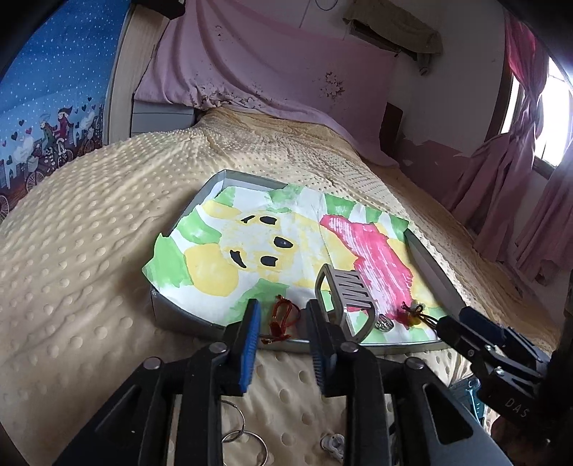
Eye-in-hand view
[INFO] larger camera distance point 398,150 or point 450,351: Point 398,150.
[INFO] point 234,75 depth estimate: 98.2 centimetres.
[INFO] point 145,357 z-depth: 10.7 centimetres.
